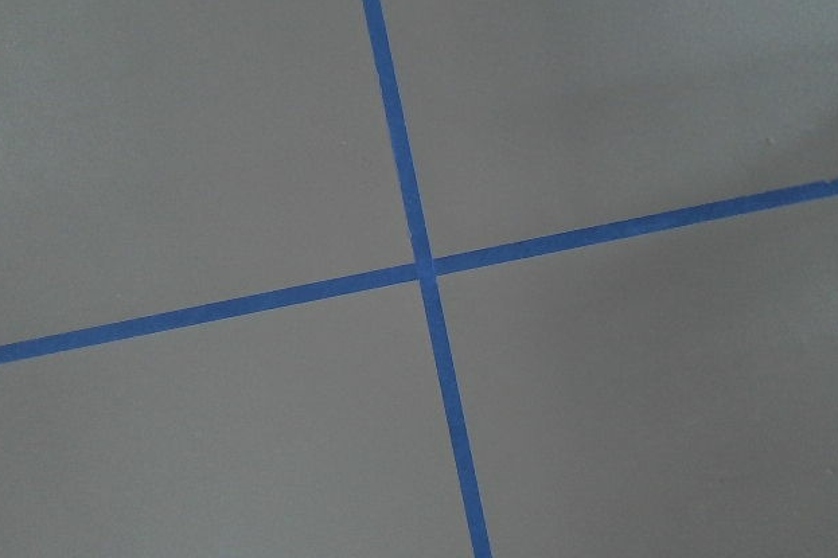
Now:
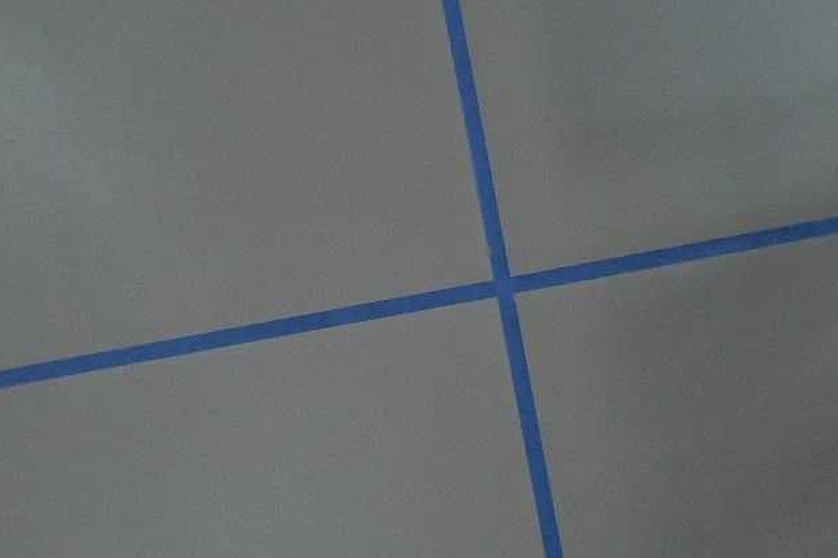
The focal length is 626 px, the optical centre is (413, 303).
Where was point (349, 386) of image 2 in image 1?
[269, 373]
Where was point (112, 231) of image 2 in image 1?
[23, 219]
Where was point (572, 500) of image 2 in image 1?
[498, 485]
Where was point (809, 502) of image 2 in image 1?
[738, 482]
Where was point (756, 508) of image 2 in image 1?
[685, 490]
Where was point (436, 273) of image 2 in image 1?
[356, 256]
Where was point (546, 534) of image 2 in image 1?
[472, 519]
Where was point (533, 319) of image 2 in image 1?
[456, 302]
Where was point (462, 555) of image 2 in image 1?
[387, 542]
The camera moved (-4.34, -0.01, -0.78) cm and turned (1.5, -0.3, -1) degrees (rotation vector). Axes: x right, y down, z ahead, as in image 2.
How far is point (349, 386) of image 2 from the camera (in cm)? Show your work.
Match in image 1: (269, 373)
Lens distortion: small
Without the rotation = (269, 373) rotated by (-1.5, 0.3, 1) degrees = (271, 387)
Disparity in x = 271 - 349 = -78 px
Pixels from centre = 271 - 413 = -142 px
Depth = (focal length × move right - pixels from centre × move ahead) / disparity = (626 × (-4.34) - (-142) × (-0.78)) / (-78) = (-2716.84 - 110.76) / (-78) = -2827.6 / (-78) = 36.3 cm
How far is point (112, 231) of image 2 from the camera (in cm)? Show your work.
Match in image 1: (23, 219)
Lens distortion: small
Without the rotation = (23, 219) rotated by (-1.5, 0.3, 1) degrees = (30, 229)
Disparity in x = 30 - 112 = -82 px
Pixels from centre = 30 - 413 = -383 px
Depth = (focal length × move right - pixels from centre × move ahead) / disparity = (626 × (-4.34) - (-383) × (-0.78)) / (-82) = (-2716.84 - 298.74) / (-82) = -3015.58 / (-82) = 36.8 cm
